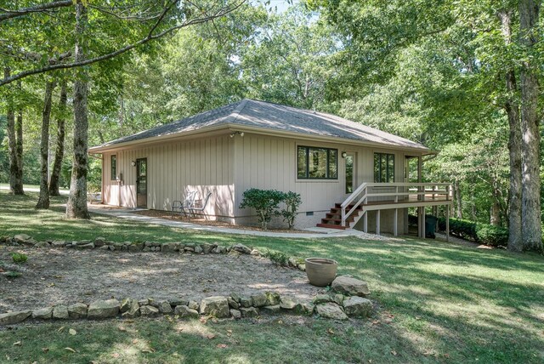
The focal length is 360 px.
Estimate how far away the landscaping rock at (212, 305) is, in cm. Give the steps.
Endpoints: (199, 307), (229, 307)
Physical span ~ 27.3 cm
Span in the image = 229 - 199 = 30 px
Distance = focal length * physical span / span in the image = 360 * 27.3 / 30 = 327.6 cm
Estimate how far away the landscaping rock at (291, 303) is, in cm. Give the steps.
Endpoints: (279, 302), (299, 303)
Physical span ~ 19.9 cm
Span in the image = sqrt((299 - 279)**2 + (303 - 302)**2) = 20 px
Distance = focal length * physical span / span in the image = 360 * 19.9 / 20 = 358.2 cm
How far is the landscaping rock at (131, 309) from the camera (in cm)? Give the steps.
Endpoints: (121, 313), (139, 313)
Physical span ~ 16.3 cm
Span in the image = 139 - 121 = 18 px
Distance = focal length * physical span / span in the image = 360 * 16.3 / 18 = 326.0 cm
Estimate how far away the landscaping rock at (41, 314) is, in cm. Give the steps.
Endpoints: (31, 313), (52, 313)
Physical span ~ 16.8 cm
Span in the image = 52 - 31 = 21 px
Distance = focal length * physical span / span in the image = 360 * 16.8 / 21 = 288.0 cm
